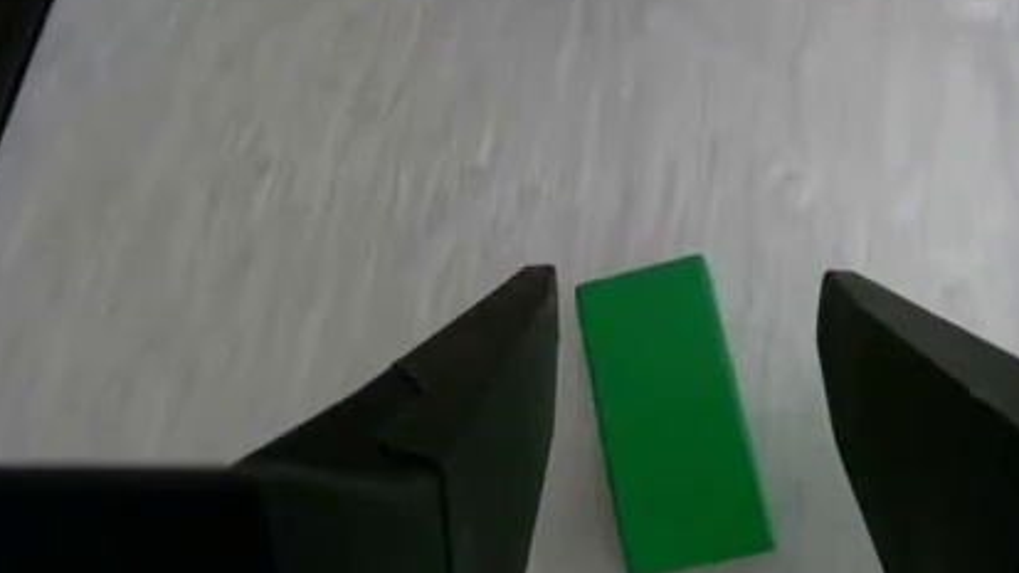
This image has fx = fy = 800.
Longest side of the long green plastic brick at pixel (672, 413) — how long?
[A] 2.3 inches
[B] 4.4 inches
[C] 1.3 inches
=> A
Would the long green plastic brick at pixel (672, 413) go between two walls 0.6 inches apart?
[A] No
[B] Yes
=> A
